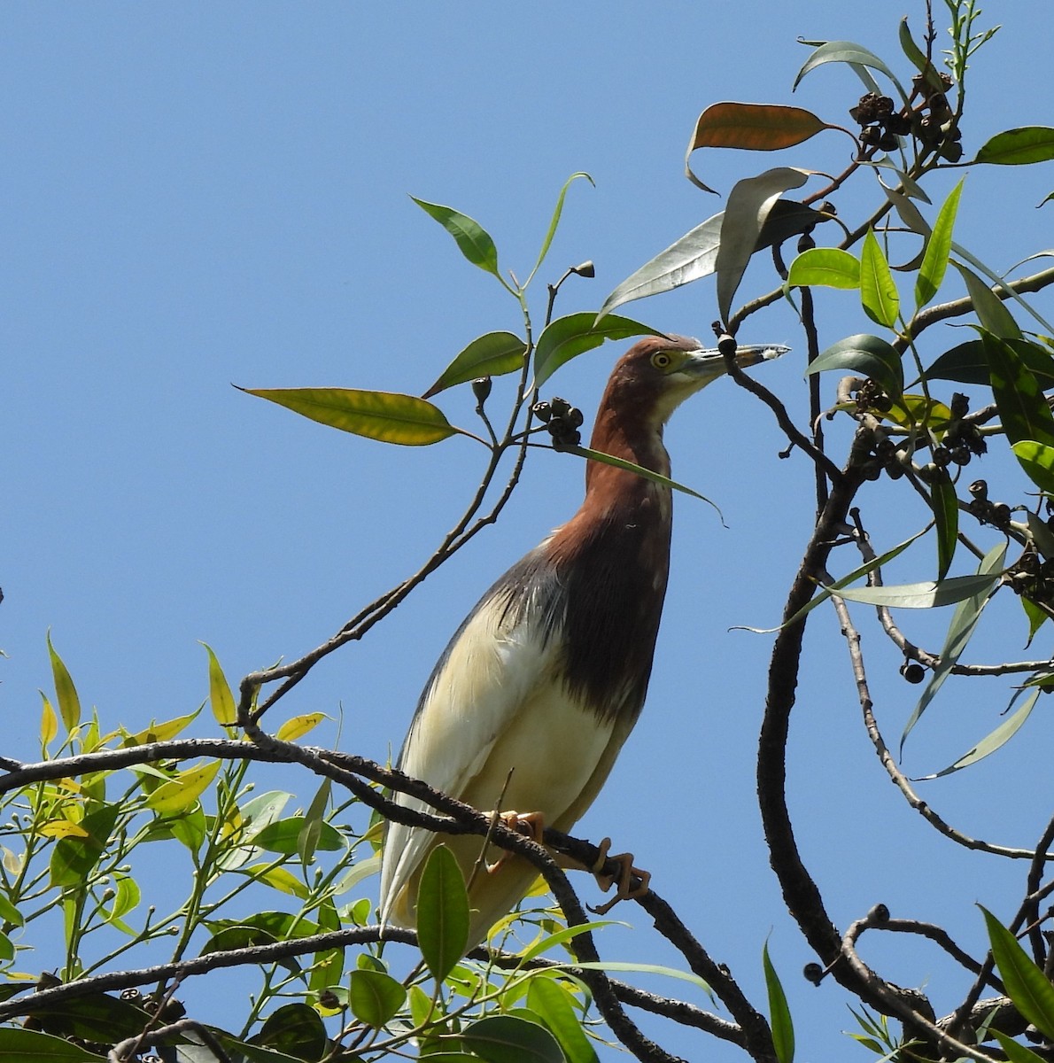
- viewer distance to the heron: 111.5 cm
